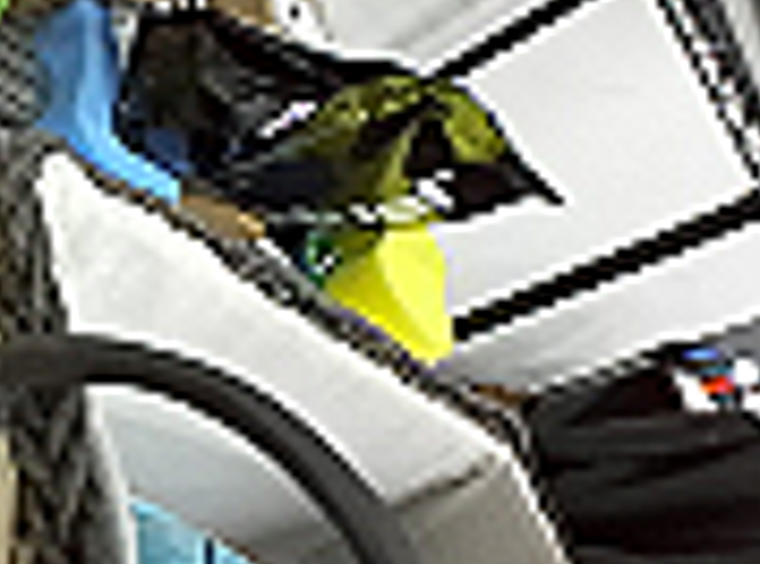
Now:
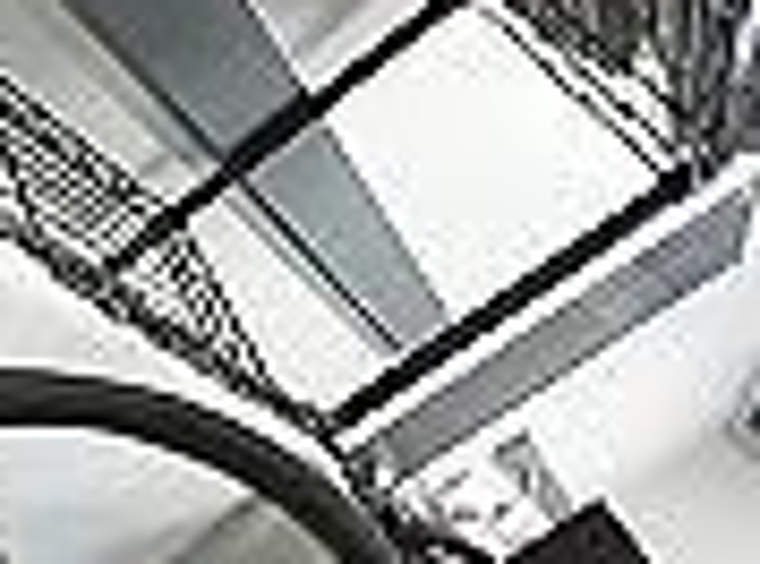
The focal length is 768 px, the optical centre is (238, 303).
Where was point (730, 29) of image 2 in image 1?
out of view
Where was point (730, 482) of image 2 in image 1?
out of view
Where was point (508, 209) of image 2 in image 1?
out of view
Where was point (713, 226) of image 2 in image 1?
out of view
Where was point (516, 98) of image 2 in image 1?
out of view
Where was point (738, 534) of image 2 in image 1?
out of view
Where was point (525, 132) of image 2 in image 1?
out of view
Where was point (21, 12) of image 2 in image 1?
out of view
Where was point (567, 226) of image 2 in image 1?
out of view
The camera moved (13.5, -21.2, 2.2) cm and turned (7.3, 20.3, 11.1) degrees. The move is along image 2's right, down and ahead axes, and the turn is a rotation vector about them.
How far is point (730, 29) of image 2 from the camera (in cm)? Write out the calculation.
Same point in image 1: out of view, so can't triangulate
Depth ≈ 48.5 cm
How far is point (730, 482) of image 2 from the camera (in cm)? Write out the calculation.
Same point in image 1: out of view, so can't triangulate
Depth ≈ 426.1 cm
